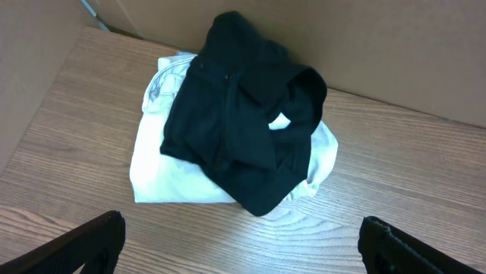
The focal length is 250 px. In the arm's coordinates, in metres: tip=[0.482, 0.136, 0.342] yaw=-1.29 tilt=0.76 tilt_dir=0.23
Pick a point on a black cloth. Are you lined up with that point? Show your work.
Black cloth: at (244, 86)
Where the gripper would land if lowered vertically: (232, 218)
Gap right in the image ≈ 0.011 m
Gap up in the image ≈ 0.171 m
Image right, in the arm's axes = (cos(yaw), sin(yaw)) = (cos(-1.29), sin(-1.29)) = (0.277, -0.961)
Image up, in the arm's axes = (-sin(yaw), cos(yaw)) = (0.961, 0.277)
Move = gap right × image right + gap up × image up = 0.011 × (0.277, -0.961) + 0.171 × (0.961, 0.277) = (0.167, 0.037) m
Goal = tip + move = (0.482, 0.136) + (0.167, 0.037) = (0.649, 0.173) m
Distance to move = √(0.167² + 0.037²) = 0.171 m
Lined up (within 0.02 m)? 0.171 ≥ 0.02, so no
